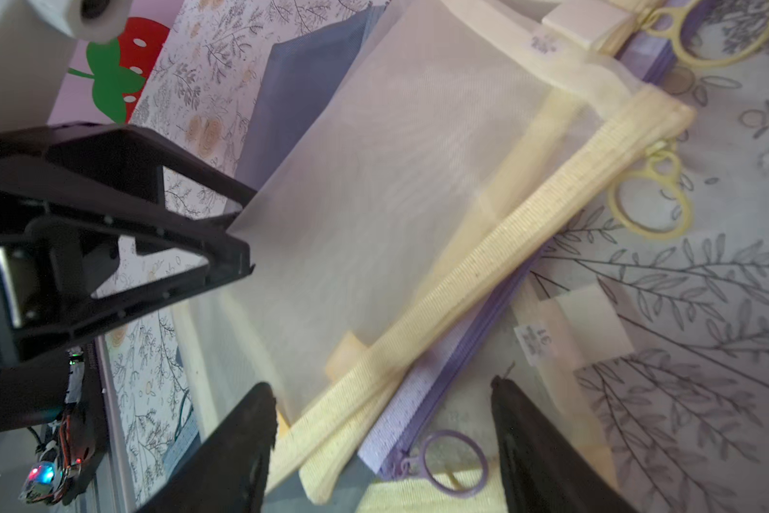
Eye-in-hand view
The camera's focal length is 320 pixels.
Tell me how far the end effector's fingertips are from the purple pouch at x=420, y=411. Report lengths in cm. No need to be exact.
approx. 3 cm
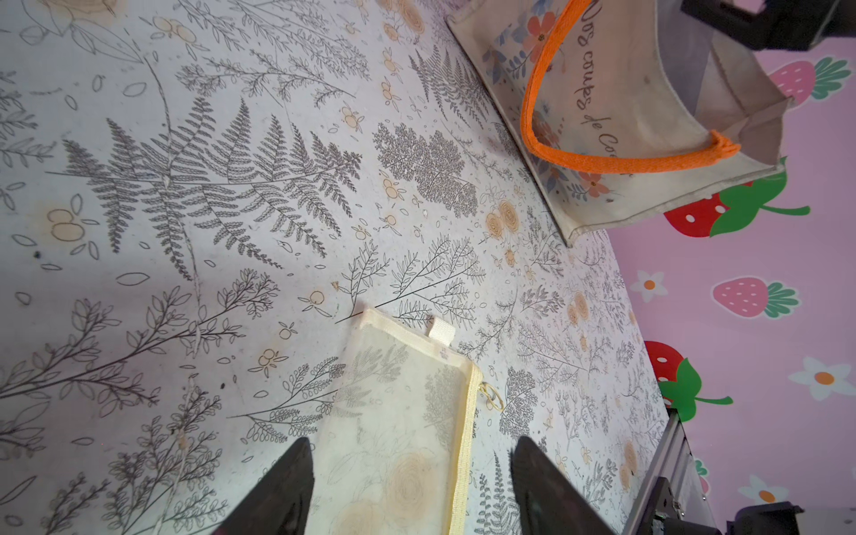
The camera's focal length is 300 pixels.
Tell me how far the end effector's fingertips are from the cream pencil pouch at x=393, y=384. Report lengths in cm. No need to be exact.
approx. 11 cm
